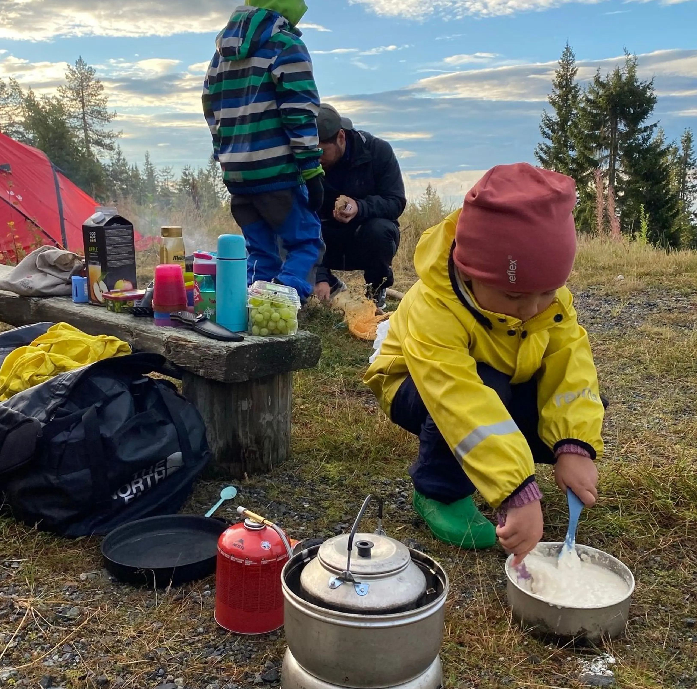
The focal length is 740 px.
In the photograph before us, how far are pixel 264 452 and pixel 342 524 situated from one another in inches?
20.5

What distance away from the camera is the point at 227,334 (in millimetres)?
2692

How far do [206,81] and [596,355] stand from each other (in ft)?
9.66

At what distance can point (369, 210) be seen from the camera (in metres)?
5.10

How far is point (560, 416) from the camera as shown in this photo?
2121 mm

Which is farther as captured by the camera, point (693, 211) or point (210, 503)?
point (693, 211)

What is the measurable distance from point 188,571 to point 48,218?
580cm

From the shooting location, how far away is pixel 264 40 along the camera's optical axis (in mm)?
4122

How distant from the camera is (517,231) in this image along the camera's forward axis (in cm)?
184

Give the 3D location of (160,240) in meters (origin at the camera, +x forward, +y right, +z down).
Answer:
(3.31, -0.85, -0.47)

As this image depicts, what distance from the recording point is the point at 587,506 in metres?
2.17

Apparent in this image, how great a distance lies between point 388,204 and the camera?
204 inches

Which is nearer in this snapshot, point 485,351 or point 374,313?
point 485,351

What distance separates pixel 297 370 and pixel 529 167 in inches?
70.9

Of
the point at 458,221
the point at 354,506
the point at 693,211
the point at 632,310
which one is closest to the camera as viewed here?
the point at 458,221

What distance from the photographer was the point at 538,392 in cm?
231

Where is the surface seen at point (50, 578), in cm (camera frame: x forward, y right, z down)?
(215, -87, 69)

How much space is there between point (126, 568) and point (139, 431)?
486mm

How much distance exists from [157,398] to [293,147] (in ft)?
6.98

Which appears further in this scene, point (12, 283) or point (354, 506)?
point (12, 283)

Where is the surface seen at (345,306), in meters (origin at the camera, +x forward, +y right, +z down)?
(5.10, -0.02, -0.26)

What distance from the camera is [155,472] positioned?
2.45m

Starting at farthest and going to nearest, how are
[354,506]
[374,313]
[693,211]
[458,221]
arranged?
[693,211] → [374,313] → [354,506] → [458,221]
